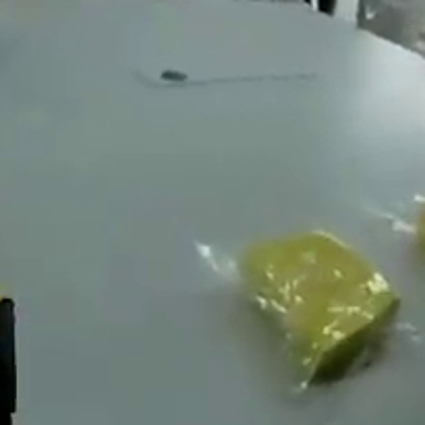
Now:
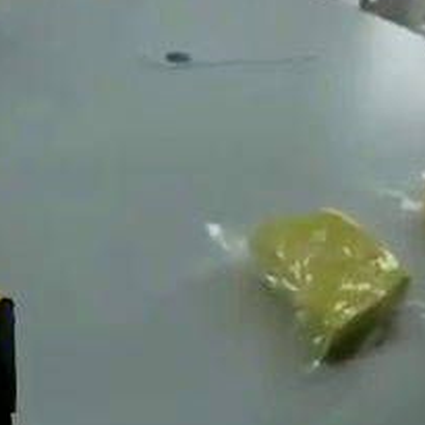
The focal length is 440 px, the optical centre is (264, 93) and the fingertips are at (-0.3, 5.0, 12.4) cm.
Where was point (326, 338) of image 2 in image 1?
[314, 360]
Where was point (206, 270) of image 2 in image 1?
[197, 290]
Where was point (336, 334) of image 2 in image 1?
[325, 357]
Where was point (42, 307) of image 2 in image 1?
[39, 315]
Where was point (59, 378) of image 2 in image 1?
[52, 391]
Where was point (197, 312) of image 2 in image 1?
[189, 330]
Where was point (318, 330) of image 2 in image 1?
[306, 352]
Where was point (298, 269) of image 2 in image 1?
[287, 291]
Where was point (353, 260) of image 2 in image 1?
[343, 282]
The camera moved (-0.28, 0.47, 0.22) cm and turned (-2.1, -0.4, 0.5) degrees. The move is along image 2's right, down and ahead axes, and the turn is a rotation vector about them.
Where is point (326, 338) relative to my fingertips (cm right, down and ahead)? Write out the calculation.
Match in image 1: (314, 360)
Lens distortion: too large to triangulate
Estimated depth ≈ 21.2 cm
Right of the camera ≈ 3.4 cm
Down from the camera ≈ 13.4 cm
From the fingertips = (right, down, depth) - fingertips = (3.4, 13.4, 21.2) - (-0.3, 5.0, 12.4) = (3.7, 8.4, 8.8) cm
Is that point where the fingertips would close? no
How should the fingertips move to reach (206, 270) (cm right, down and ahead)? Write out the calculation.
Match in image 1: (197, 290)
Lens distortion: too large to triangulate
Estimated depth ≈ 27.1 cm
Right of the camera ≈ -3.8 cm
Down from the camera ≈ 11.7 cm
From the fingertips = (right, down, depth) - fingertips = (-3.8, 11.7, 27.1) - (-0.3, 5.0, 12.4) = (-3.5, 6.7, 14.7) cm
Is that point where the fingertips would close? no
